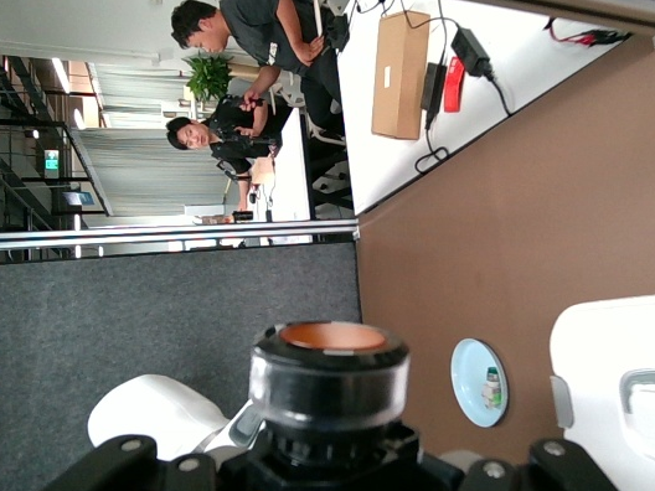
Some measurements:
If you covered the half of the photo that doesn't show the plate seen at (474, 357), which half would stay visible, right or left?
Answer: Right
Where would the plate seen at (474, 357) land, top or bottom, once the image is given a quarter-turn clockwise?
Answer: Bottom
